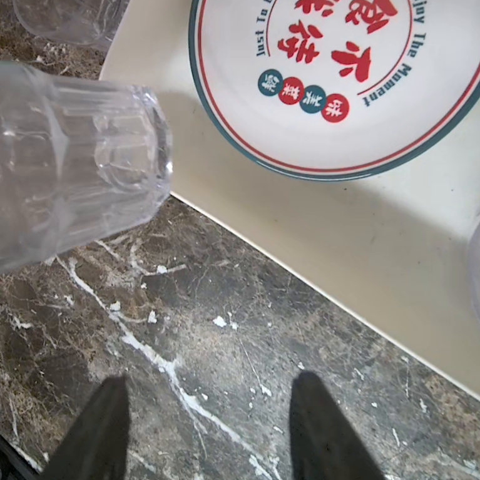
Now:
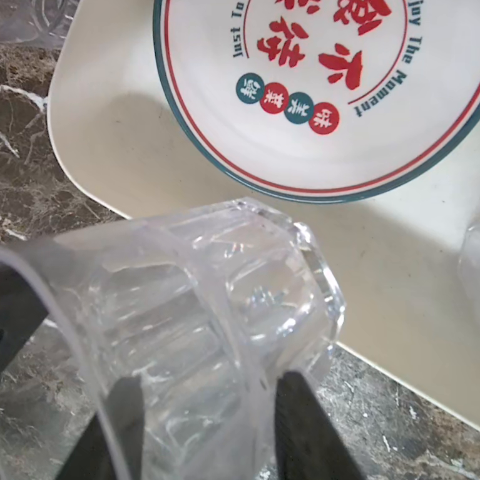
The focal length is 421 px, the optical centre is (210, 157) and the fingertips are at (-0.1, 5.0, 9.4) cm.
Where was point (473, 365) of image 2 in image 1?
out of view
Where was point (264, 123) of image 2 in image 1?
[281, 112]
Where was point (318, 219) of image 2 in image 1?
[328, 203]
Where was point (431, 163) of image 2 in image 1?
[430, 143]
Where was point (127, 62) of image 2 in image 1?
[168, 66]
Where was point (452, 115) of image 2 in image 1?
[452, 100]
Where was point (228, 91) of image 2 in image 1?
[250, 85]
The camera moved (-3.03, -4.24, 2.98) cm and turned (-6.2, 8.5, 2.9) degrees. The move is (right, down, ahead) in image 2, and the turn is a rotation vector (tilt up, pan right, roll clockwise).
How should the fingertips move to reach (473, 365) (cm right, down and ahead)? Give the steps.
Match in image 1: out of view, so can't triangulate
Estimated depth ≈ 24.4 cm
Right of the camera ≈ 15.2 cm
Down from the camera ≈ 11.3 cm
From the fingertips = (right, down, depth) - fingertips = (15.2, 11.3, 24.4) - (-0.1, 5.0, 9.4) = (15.3, 6.3, 15.0) cm
Between the fingers? no
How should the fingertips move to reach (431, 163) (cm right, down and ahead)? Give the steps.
Match in image 1: (430, 143)
Lens distortion: small
With the camera's turn undone = (430, 143) rotated by (6.2, -8.5, -2.9) degrees = (355, 90)
Shift in x = 355 - 431 = -76 px
Pixels from centre = 355 - 210 = 145 px
Depth = (focal length × move right - pixels from centre × move ahead) / shift = (421 × (-3.03) - 145 × 2.98) / (-76) = (-1275.63 - 432.1) / (-76) = -1707.73 / (-76) = 22.5 cm
Right of the camera = (x - centre x) × depth / focal length = (431 - 210) × 22.5 / 421 = 11.8 cm
Down from the camera = (y - centre y) × depth / focal length = (163 - 157) × 22.5 / 421 = 0.3 cm
From the fingertips = (right, down, depth) - fingertips = (11.8, 0.3, 22.5) - (-0.1, 5.0, 9.4) = (11.9, -4.7, 13.1) cm
Between the fingers? no
